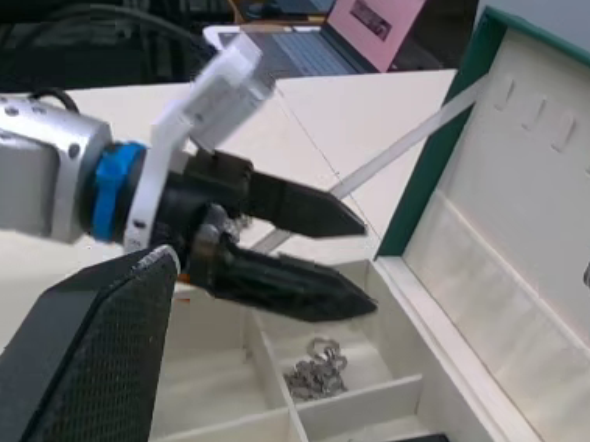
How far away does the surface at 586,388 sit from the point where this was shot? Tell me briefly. The camera is 26.4 cm from the surface at 586,388.
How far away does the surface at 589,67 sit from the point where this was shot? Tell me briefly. The camera is 26.9 cm from the surface at 589,67.
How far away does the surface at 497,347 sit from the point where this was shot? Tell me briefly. The camera is 31.4 cm from the surface at 497,347.
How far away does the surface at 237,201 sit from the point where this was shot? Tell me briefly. The camera is 28.2 cm from the surface at 237,201.
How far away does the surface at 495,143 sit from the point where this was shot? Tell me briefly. The camera is 32.9 cm from the surface at 495,143.
